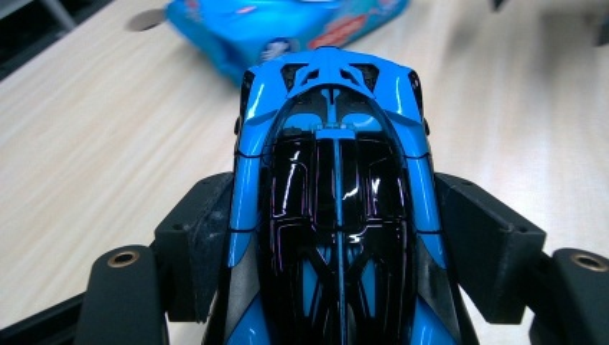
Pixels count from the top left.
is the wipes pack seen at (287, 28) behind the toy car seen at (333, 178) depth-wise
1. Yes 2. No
1.
